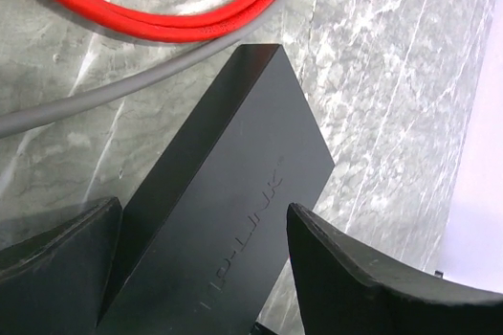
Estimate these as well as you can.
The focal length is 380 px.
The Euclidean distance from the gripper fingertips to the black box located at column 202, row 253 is 0.02 m.
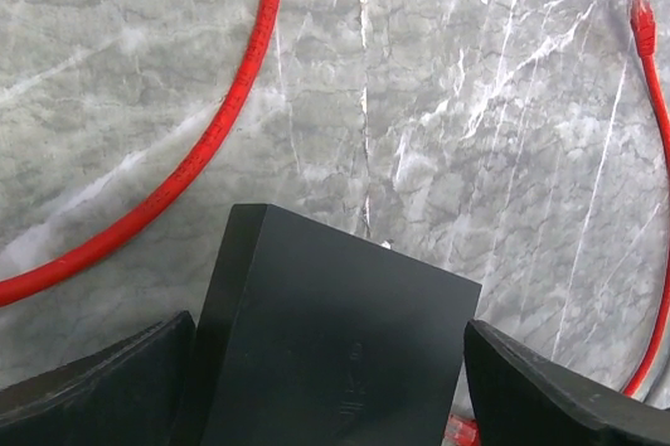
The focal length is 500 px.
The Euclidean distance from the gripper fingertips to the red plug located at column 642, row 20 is 0.28 m.
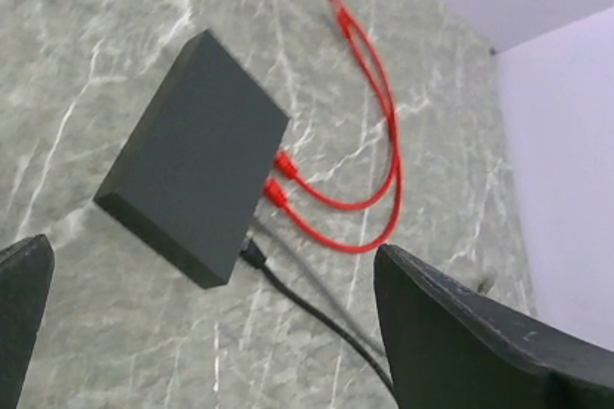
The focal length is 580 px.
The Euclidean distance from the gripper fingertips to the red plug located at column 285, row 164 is 0.32 m.
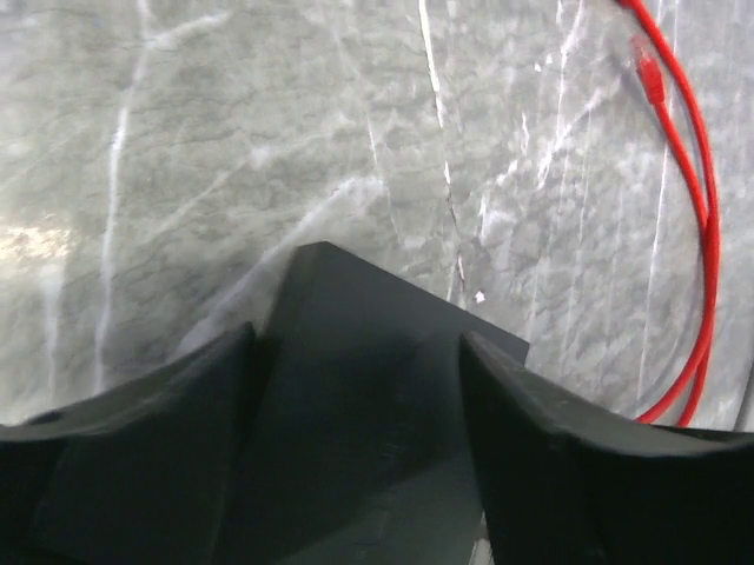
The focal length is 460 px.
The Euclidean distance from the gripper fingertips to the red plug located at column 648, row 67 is 0.26 m.
